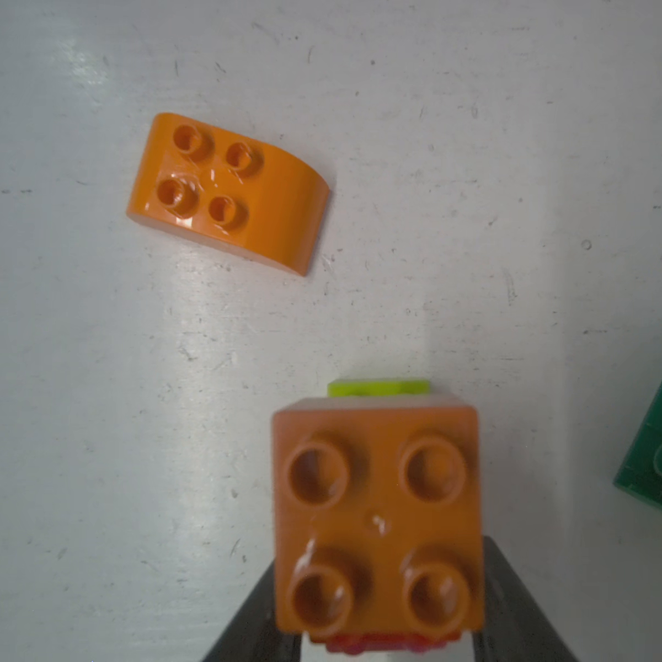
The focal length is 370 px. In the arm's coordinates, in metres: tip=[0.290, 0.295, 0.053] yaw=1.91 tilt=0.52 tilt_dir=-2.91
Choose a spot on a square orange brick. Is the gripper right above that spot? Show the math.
Square orange brick: at (374, 503)
Where the gripper would land: (365, 505)
Error right in the picture: about -0.003 m
Error up in the picture: about 0.023 m
Picture right, in the arm's axes = (cos(yaw), sin(yaw)) = (cos(1.91), sin(1.91)) = (-0.333, 0.943)
Picture up, in the arm's axes = (-sin(yaw), cos(yaw)) = (-0.943, -0.333)
Move = error right * picture right + error up * picture up = -0.003 * (-0.333, 0.943) + 0.023 * (-0.943, -0.333) = (-0.021, -0.010) m
Target = tip + move = (0.290, 0.295) + (-0.021, -0.010) = (0.269, 0.285) m
Distance to move = sqrt((-0.021)^2 + (-0.010)^2) = 0.023 m
Lined up (within 0.02 m)? 0.023 >= 0.02, so no
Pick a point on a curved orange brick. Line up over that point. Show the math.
Curved orange brick: at (228, 191)
Where the gripper would land: (365, 505)
Error right in the picture: about -0.045 m
Error up in the picture: about 0.098 m
Picture right, in the arm's axes = (cos(yaw), sin(yaw)) = (cos(1.91), sin(1.91)) = (-0.333, 0.943)
Picture up, in the arm's axes = (-sin(yaw), cos(yaw)) = (-0.943, -0.333)
Move = error right * picture right + error up * picture up = -0.045 * (-0.333, 0.943) + 0.098 * (-0.943, -0.333) = (-0.077, -0.075) m
Target = tip + move = (0.290, 0.295) + (-0.077, -0.075) = (0.213, 0.220) m
Distance to move = sqrt((-0.077)^2 + (-0.075)^2) = 0.107 m
Already lined up (within 0.02 m)? 0.107 >= 0.02, so no
